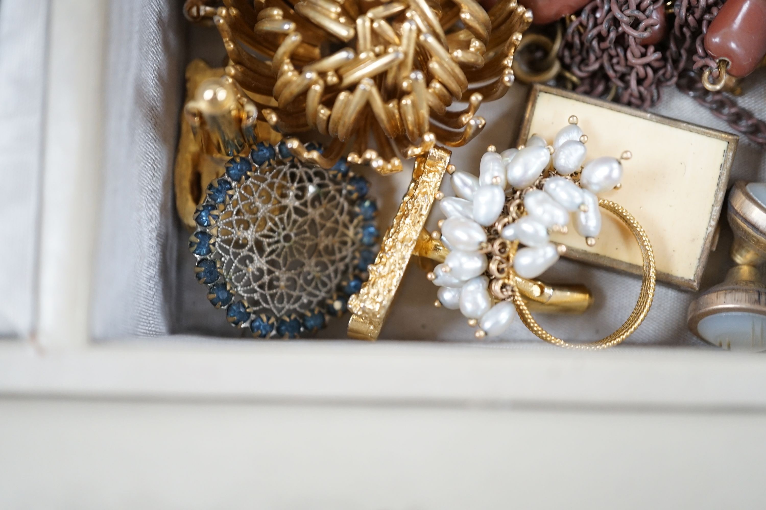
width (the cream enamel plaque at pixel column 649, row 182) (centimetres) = 2.8
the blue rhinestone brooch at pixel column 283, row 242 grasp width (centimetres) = 2.9
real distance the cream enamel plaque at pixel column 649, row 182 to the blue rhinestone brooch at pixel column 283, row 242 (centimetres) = 5.5
